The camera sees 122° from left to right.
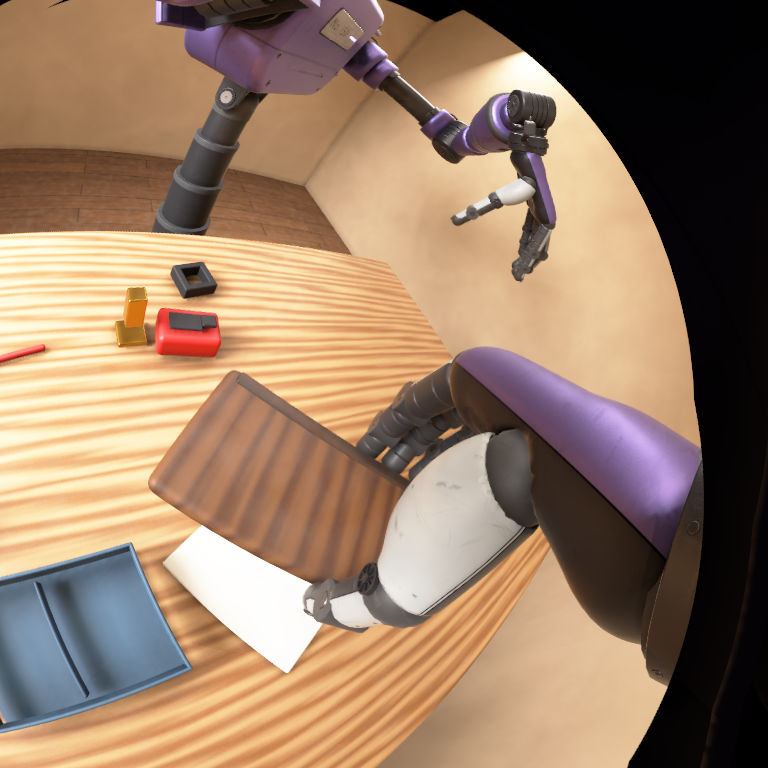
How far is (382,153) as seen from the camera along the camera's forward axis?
2.346 m

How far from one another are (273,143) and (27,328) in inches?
110.69

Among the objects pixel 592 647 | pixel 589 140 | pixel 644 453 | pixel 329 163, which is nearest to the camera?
pixel 644 453

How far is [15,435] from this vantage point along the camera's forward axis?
0.243m

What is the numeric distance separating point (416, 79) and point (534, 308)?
6.467 ft

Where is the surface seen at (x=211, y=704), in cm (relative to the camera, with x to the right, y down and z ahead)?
(-17.1, 31.8, 22.9)

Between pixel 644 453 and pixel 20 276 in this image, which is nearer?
pixel 644 453

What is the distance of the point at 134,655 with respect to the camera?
214 millimetres

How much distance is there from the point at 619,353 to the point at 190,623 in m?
1.952

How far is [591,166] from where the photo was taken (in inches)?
58.07

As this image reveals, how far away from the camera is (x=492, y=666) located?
919 mm

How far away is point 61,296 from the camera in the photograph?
13.96 inches

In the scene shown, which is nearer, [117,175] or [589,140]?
[589,140]

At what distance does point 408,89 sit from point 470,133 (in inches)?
11.81

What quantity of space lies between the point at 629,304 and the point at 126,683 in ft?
6.856

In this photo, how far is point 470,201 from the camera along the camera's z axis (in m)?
1.985

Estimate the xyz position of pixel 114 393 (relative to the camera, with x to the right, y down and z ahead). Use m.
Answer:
(-0.328, 0.012, 0.355)

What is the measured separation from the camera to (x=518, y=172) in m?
0.658

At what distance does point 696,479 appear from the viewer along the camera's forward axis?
0.208 feet

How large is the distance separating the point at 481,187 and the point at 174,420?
2.144 meters

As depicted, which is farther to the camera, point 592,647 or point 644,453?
point 592,647

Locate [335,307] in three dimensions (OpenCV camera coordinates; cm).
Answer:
(-10.1, -15.9, 73.5)

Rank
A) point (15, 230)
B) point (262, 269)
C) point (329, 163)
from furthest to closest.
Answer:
point (329, 163) > point (15, 230) > point (262, 269)
